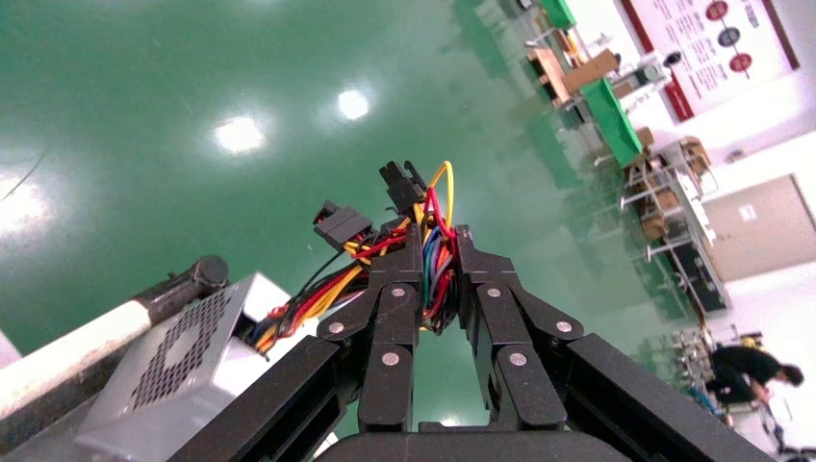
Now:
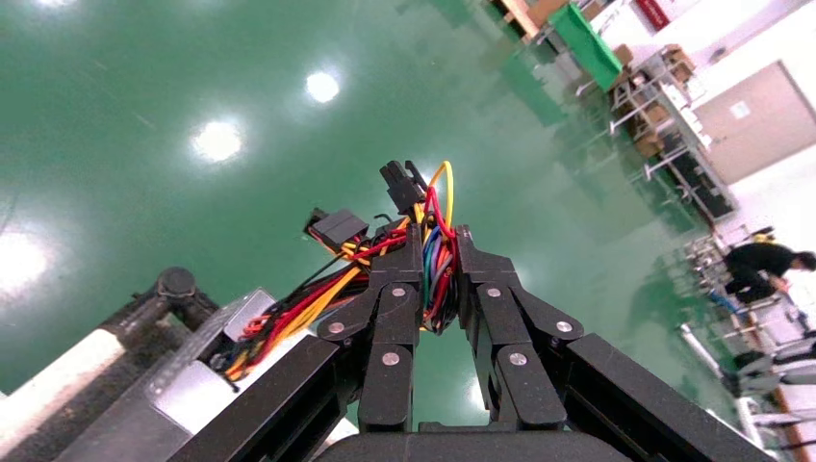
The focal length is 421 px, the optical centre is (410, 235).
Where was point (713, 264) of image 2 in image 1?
[698, 358]
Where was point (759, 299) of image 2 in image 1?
[738, 404]
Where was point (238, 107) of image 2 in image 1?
[274, 108]
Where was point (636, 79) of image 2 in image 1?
[653, 162]
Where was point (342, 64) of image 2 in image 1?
[377, 89]
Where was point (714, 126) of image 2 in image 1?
[720, 223]
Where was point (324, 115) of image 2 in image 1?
[351, 133]
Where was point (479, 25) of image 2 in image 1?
[515, 80]
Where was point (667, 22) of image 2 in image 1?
[691, 115]
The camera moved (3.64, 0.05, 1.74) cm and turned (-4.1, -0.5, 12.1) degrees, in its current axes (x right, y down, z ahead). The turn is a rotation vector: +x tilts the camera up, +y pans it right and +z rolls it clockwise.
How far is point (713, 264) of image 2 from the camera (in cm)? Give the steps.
In image 1: (698, 358)
Lens distortion: small
Corrected for the turn = (698, 358) rotated by (4.1, 0.5, -12.1) degrees = (716, 264)
Parallax in x = 716 - 713 = 3 px, too small to triangulate
Depth by eye: about 500.7 cm
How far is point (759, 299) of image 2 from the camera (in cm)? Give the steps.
In image 1: (738, 404)
Lens distortion: small
Corrected for the turn = (738, 404) rotated by (4.1, 0.5, -12.1) degrees = (762, 300)
Parallax in x = 762 - 759 = 3 px, too small to triangulate
Depth by eye: about 475.3 cm
